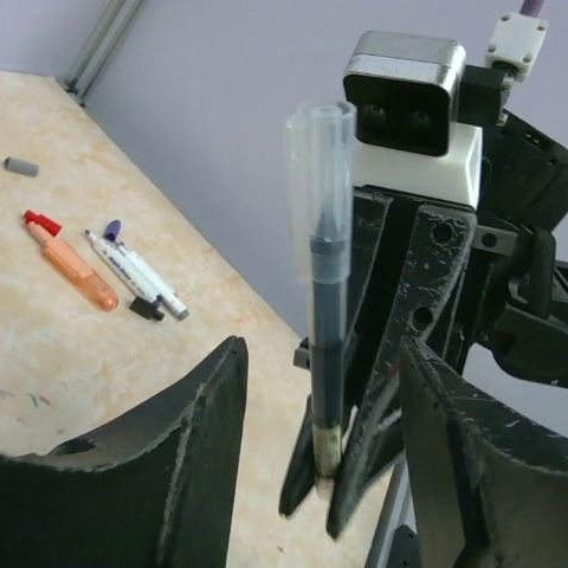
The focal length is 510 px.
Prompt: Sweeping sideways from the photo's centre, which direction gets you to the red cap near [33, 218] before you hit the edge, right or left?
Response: Left.

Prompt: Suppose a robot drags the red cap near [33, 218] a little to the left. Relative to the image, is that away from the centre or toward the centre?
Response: Away from the centre.

